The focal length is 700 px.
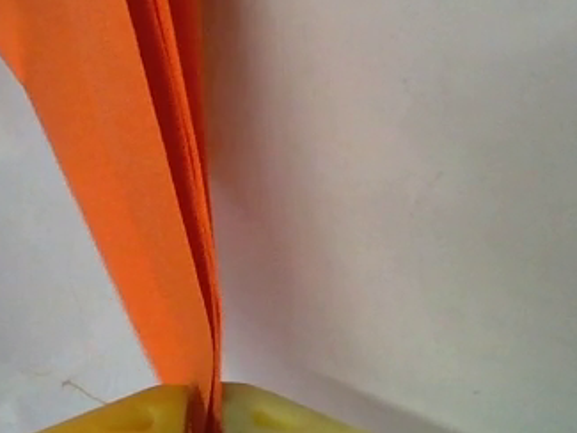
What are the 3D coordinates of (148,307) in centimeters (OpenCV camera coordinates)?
(-2.5, 1.6, 12.4)

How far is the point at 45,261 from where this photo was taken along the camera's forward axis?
0.167 m

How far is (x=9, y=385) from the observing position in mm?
226

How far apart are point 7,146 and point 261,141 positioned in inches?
3.57

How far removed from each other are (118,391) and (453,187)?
0.111 m

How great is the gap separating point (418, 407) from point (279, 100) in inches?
1.71

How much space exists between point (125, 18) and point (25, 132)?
2.62 inches

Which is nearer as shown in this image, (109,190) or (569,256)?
(569,256)

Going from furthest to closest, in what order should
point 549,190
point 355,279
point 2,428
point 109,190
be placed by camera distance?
point 2,428
point 109,190
point 355,279
point 549,190

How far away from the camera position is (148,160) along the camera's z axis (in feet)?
0.339

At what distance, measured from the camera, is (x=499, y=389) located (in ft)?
0.277

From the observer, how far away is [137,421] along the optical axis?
8.1 cm

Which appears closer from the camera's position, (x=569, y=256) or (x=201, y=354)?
(x=569, y=256)

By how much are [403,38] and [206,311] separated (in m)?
0.043

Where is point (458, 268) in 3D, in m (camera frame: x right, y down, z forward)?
(0.019, 0.006, 0.082)

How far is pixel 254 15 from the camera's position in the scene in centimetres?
8.9

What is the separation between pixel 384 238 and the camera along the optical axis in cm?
8.8

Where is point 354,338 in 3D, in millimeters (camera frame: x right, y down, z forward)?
(9, 16, 98)

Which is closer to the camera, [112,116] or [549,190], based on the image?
[549,190]

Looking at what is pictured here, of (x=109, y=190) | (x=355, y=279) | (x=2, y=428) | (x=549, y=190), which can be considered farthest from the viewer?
(x=2, y=428)

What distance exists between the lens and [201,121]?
93mm

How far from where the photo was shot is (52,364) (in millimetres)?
189

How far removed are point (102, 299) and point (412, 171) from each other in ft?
0.303
